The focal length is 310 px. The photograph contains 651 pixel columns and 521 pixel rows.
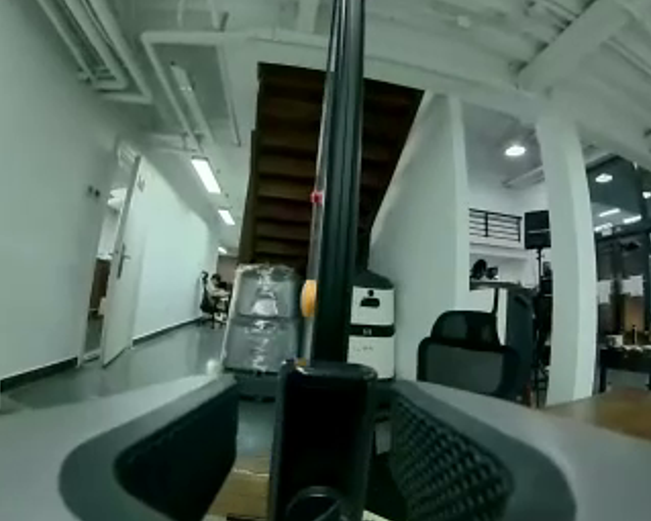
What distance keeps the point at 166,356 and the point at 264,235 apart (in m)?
1.644

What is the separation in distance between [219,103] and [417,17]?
5.964 feet

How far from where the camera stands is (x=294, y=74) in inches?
76.93

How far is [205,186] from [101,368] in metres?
2.390

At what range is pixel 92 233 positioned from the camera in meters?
2.186

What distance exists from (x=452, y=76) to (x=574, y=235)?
1347mm

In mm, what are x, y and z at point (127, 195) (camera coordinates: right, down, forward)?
(-1795, -568, 2439)

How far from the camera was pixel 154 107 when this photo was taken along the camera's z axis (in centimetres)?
244.5

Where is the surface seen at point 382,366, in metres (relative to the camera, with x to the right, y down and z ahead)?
(0.458, 0.851, 2.413)

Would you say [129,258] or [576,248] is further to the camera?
[129,258]

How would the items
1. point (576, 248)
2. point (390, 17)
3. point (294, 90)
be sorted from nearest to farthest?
point (390, 17), point (576, 248), point (294, 90)

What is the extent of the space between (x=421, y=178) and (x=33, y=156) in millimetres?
2794

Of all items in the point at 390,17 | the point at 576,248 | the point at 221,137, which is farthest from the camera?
the point at 221,137

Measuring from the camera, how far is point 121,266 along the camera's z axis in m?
2.498

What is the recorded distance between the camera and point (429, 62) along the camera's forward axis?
5.615 ft

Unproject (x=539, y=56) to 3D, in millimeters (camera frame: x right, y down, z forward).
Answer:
(1496, -1354, 1612)

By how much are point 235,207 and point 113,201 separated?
163.6 centimetres

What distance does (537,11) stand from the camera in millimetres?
1299

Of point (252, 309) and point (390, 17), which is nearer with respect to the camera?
point (390, 17)

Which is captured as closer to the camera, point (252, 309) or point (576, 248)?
point (576, 248)

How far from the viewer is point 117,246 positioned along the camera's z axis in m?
2.394

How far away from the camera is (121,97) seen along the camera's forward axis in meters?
1.875

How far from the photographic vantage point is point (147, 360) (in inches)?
106.09
